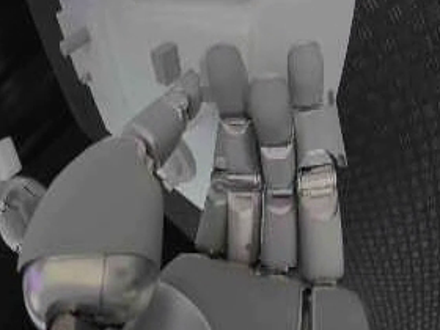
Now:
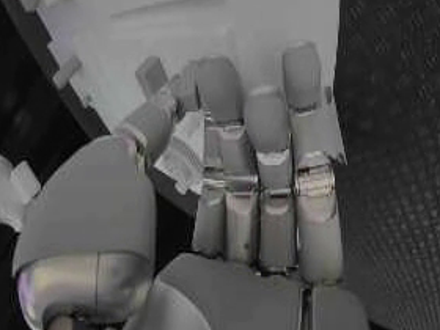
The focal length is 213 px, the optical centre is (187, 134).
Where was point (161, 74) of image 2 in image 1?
[174, 61]
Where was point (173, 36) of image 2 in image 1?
[195, 26]
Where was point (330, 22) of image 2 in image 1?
[340, 41]
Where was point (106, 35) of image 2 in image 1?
[123, 13]
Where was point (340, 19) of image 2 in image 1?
[348, 40]
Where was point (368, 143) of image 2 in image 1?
[359, 159]
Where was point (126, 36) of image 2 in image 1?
[145, 18]
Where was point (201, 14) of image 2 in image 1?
[226, 11]
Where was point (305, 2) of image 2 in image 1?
[321, 19]
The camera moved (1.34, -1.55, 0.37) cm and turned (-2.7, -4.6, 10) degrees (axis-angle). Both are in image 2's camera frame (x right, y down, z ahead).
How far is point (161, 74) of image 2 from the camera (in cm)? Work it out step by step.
Same point in image 1: (174, 61)
Lens distortion: too large to triangulate
Depth ≈ 14.4 cm
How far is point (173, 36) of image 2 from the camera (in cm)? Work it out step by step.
Same point in image 1: (195, 26)
Lens distortion: too large to triangulate
Depth ≈ 12.1 cm
